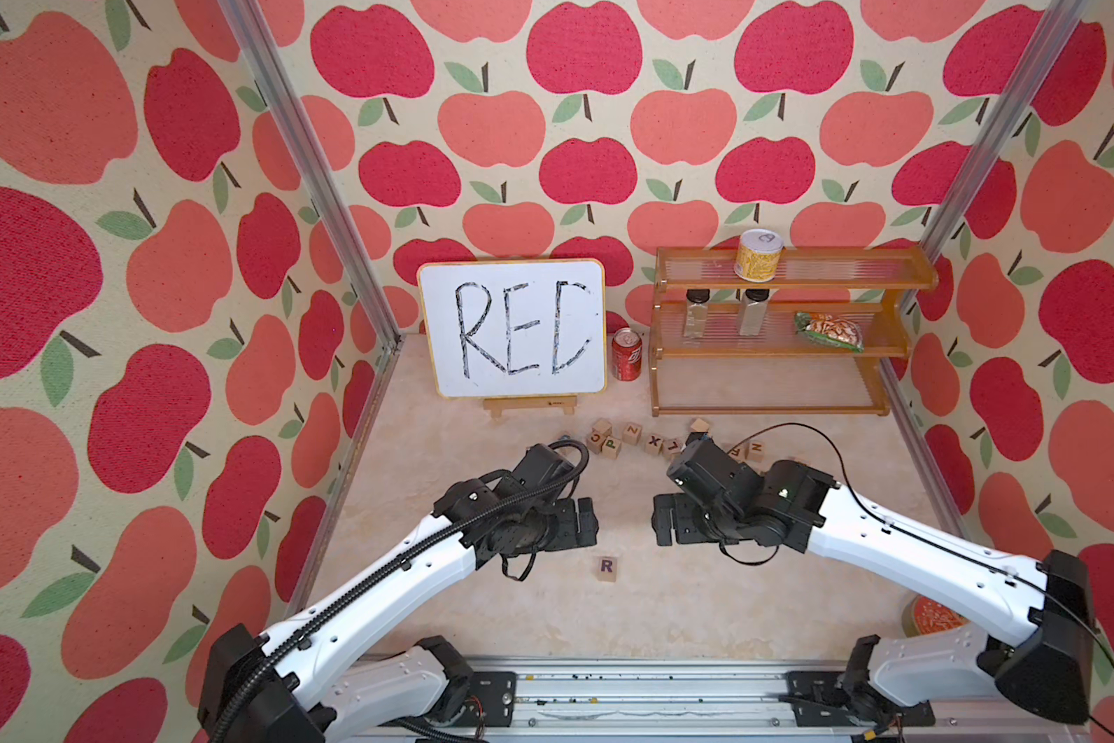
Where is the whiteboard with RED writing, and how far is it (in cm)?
(502, 328), 99.2 cm
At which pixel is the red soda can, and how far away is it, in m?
(627, 346), 1.070 m
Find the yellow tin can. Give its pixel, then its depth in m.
(756, 262), 0.883 m
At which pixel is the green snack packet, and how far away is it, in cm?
(841, 332), 95.2 cm
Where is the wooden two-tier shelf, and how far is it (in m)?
(816, 338), 0.965 m
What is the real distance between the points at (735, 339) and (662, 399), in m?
0.200
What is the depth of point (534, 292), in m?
0.964
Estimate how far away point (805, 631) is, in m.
0.816
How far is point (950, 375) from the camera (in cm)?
99.5
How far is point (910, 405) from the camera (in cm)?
115.4
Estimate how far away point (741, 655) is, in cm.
79.5
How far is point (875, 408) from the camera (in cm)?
108.0
